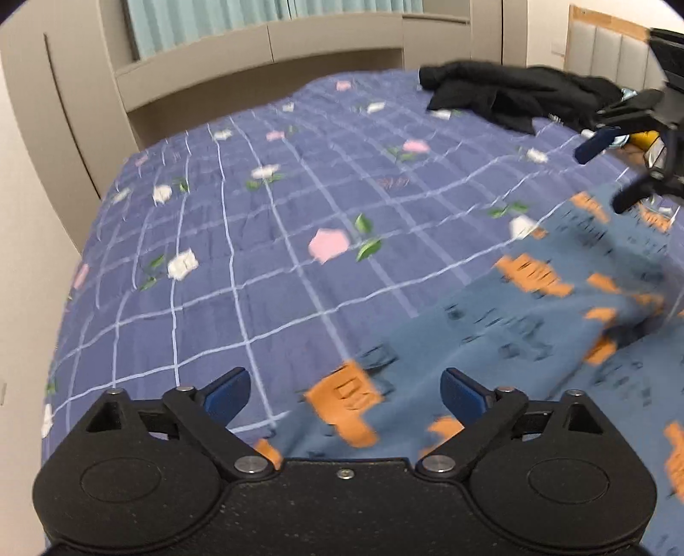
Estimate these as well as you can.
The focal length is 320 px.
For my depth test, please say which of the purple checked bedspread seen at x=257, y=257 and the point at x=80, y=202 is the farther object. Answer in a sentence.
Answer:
Looking at the purple checked bedspread seen at x=257, y=257 and the point at x=80, y=202, the one further back is the point at x=80, y=202.
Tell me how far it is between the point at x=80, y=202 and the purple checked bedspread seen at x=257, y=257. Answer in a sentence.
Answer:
The estimated distance from the purple checked bedspread seen at x=257, y=257 to the point at x=80, y=202 is 57.3 inches.
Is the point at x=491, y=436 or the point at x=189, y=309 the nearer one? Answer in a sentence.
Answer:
Between the point at x=491, y=436 and the point at x=189, y=309, the one closer to the camera is the point at x=491, y=436.
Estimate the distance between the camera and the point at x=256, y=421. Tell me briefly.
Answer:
The point at x=256, y=421 is at a depth of 8.2 inches.
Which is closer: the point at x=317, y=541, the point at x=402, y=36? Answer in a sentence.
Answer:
Of the point at x=317, y=541 and the point at x=402, y=36, nearest the camera position is the point at x=317, y=541.
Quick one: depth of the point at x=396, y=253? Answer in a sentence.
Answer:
Relative to the camera, the point at x=396, y=253 sits at a depth of 12.4 inches.
